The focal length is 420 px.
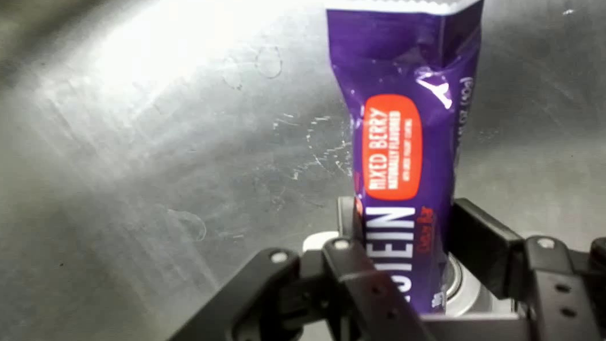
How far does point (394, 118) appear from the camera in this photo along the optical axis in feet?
0.45

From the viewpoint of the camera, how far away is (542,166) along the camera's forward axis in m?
0.21

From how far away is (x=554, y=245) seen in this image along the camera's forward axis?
4.63 inches

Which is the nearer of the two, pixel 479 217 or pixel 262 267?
pixel 262 267

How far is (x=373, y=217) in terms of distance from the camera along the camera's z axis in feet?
0.49

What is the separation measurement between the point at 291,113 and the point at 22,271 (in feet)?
0.54

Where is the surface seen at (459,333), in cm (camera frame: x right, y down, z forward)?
(3.5, 3.6, 9.0)

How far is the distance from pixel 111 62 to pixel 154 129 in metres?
0.04

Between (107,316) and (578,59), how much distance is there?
0.958ft

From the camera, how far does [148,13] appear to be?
231 millimetres

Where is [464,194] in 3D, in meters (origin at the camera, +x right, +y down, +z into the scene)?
(0.090, 0.014, 0.229)

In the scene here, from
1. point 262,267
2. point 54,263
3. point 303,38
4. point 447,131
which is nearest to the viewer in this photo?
point 262,267

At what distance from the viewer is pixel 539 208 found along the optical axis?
0.22m

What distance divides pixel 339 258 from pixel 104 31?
0.647ft

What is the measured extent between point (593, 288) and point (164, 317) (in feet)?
0.86

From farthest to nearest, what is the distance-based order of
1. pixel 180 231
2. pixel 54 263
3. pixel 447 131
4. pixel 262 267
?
pixel 180 231, pixel 54 263, pixel 447 131, pixel 262 267

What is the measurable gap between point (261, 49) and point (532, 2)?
132 mm

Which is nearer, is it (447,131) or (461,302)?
(447,131)

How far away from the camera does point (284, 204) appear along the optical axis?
25.8 centimetres

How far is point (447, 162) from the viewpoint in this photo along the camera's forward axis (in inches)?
5.52

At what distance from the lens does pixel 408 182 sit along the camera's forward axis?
0.468 feet

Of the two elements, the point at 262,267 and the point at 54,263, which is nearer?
the point at 262,267

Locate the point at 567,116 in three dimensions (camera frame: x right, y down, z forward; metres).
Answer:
(0.130, -0.027, 0.201)
